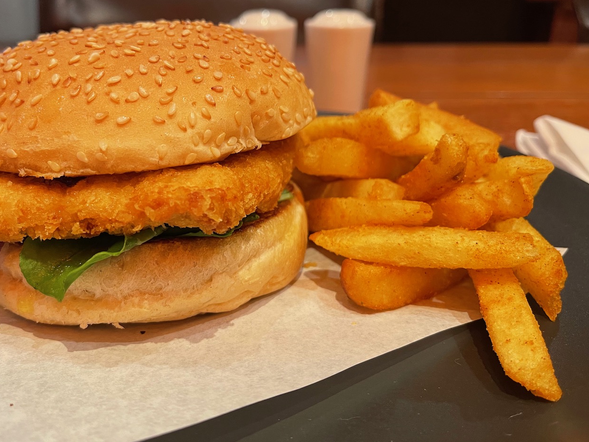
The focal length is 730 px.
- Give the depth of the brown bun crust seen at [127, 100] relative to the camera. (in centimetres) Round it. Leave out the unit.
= 22
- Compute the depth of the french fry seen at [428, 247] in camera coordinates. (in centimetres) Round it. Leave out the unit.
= 22
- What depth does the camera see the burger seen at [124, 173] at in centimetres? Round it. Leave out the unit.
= 23
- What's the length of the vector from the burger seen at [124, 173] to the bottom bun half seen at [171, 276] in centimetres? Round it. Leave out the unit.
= 4
